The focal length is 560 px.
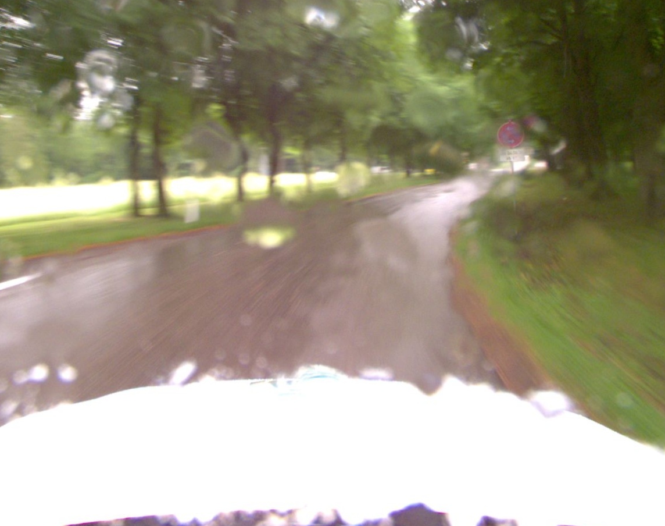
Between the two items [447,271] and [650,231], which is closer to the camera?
[447,271]

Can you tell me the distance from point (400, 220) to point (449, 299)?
834 cm

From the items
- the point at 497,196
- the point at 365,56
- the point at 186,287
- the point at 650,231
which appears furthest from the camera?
the point at 365,56

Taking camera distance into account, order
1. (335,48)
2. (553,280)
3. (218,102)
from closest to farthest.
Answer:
1. (553,280)
2. (335,48)
3. (218,102)

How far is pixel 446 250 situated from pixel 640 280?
120 inches

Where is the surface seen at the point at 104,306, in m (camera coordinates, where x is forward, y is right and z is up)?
(6.15, -2.52, -0.46)

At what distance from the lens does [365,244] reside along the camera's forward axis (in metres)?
10.9

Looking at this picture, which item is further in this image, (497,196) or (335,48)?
(497,196)

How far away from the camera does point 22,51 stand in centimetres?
1593

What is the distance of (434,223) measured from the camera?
14719mm

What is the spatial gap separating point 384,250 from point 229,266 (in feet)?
9.89

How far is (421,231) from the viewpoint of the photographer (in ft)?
42.1

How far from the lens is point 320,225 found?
14009mm

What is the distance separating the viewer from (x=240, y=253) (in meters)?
9.69

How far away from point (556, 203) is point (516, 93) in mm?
8080

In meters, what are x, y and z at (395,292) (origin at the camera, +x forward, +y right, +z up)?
(7.07, 0.72, -0.33)

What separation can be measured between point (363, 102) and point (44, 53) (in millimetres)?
20931

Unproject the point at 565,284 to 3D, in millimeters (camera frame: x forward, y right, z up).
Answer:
(8942, 3419, -266)

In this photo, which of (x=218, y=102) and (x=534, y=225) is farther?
(x=218, y=102)

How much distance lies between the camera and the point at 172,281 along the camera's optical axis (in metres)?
7.35

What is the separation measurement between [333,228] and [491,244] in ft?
11.3

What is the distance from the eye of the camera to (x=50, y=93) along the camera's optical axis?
16.8 metres

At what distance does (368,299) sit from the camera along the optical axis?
6.62m
